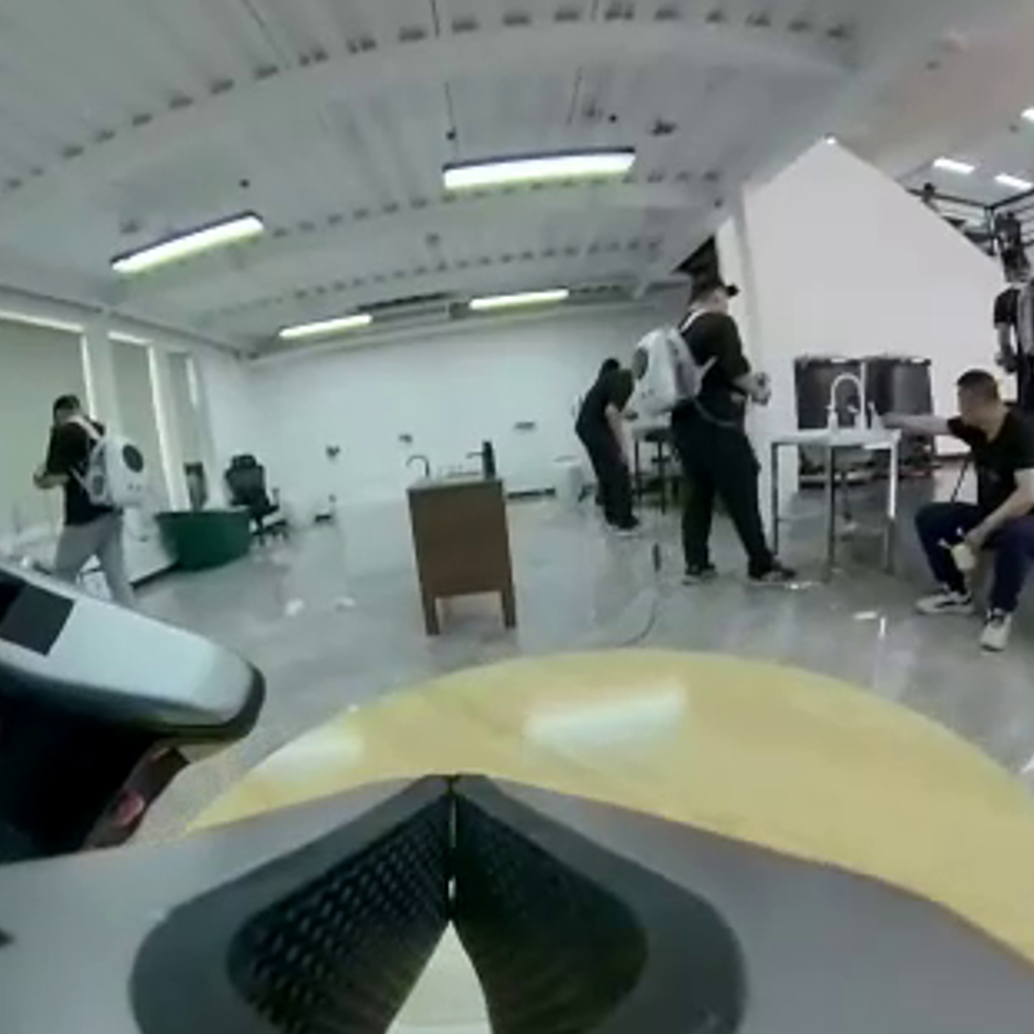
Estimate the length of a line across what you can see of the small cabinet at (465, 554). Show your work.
Actual size ≈ 44.0 cm
Endpoints: (417, 559), (510, 550)
Apparent size = √((510 - 417)² + (559 - 550)²) = 93 px
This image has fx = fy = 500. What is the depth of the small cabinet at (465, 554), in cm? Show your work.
Distance = focal length × actual size / apparent size = 500 × 44.0 / 93 = 236.6 cm
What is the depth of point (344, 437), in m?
5.284
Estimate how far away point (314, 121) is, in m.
2.269
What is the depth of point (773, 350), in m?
3.220
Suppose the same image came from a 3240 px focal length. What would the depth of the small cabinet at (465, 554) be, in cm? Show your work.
Distance = focal length × actual size / apparent size = 3240 × 44.0 / 93 = 1532.9 cm
